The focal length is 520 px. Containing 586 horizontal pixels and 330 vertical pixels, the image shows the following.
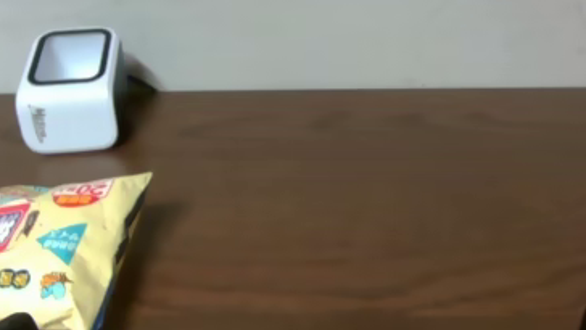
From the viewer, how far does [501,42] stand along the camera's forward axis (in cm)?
57.2

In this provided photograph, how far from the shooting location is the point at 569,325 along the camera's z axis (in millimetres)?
297

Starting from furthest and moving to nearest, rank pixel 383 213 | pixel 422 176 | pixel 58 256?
1. pixel 422 176
2. pixel 383 213
3. pixel 58 256

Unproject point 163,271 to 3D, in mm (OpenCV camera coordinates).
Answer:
(-88, 72, 355)

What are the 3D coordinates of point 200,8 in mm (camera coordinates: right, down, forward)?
(-100, -169, 568)

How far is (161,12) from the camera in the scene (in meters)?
0.572

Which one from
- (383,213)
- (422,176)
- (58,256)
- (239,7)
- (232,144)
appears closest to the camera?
(58,256)

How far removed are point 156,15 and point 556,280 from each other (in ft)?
1.526

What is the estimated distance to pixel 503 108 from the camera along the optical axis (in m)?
0.543

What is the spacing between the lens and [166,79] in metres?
0.613

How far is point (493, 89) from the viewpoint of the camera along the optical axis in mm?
589

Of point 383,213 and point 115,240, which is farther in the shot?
point 383,213

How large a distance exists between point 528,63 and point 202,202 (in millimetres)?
402

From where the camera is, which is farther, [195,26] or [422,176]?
[195,26]

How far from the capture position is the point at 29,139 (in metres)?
0.488

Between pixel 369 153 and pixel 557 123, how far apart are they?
0.200 metres

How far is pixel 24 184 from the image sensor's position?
0.461 m

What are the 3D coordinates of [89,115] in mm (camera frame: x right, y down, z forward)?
(-186, -46, 479)

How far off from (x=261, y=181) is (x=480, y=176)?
0.185m

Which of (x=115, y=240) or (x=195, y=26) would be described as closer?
(x=115, y=240)

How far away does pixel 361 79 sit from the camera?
0.602 m

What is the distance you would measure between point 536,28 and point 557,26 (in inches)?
0.88

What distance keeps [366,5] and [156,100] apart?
25.8 centimetres
